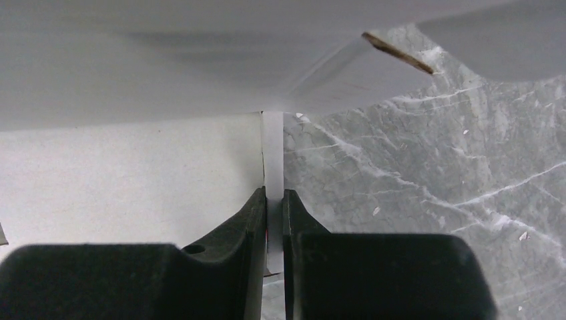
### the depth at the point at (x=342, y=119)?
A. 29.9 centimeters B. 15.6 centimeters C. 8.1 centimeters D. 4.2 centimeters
B.

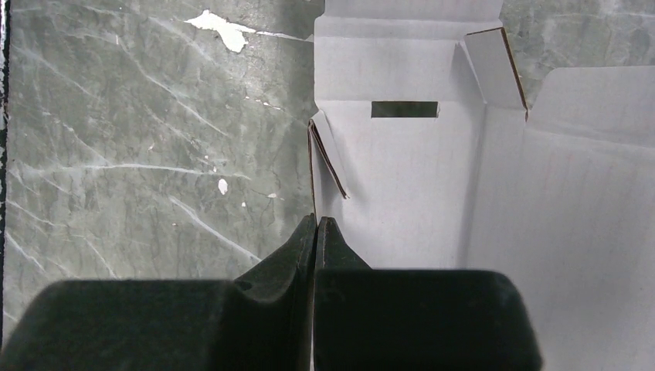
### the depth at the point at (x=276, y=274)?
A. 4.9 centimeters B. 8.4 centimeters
B.

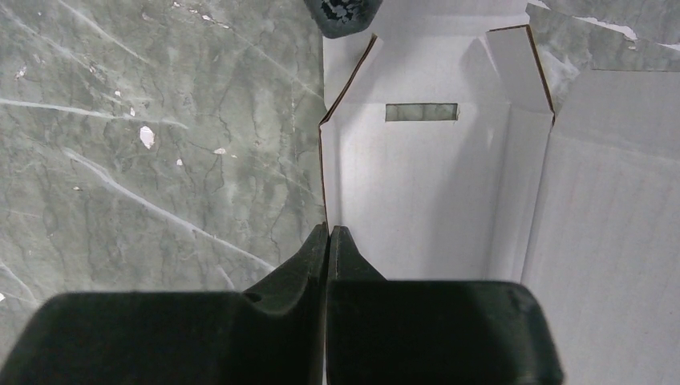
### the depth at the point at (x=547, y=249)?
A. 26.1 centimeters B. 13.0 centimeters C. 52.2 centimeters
B.

